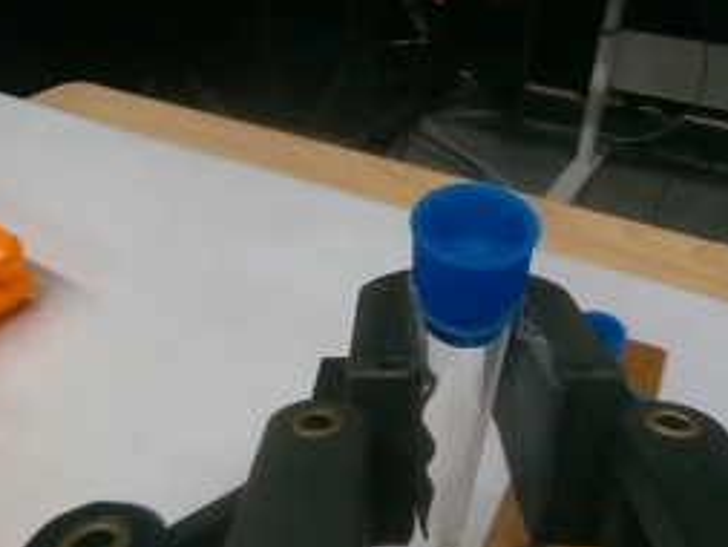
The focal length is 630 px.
Q1. Need depth of the blue-capped tube near (464, 381) from the camera.
A1. 7.9 centimeters

Q2. Looking at this photo, what's the depth of the surface at (614, 424)?
A2. 7.0 centimeters

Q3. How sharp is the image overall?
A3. Slightly blurry and grainy

Q4. Which sits closer to the camera, the surface at (510, 90) or the surface at (392, 387), in this frame?
A4. the surface at (392, 387)

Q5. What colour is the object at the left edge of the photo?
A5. Orange

Q6. Is the surface at (507, 67) or is the surface at (105, 148) the farther one from the camera?
A6. the surface at (507, 67)

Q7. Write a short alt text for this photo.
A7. A black robot gripper holds a clear tube with a blue cap above a white tabletop.

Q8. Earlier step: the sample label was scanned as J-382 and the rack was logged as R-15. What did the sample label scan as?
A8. J-382

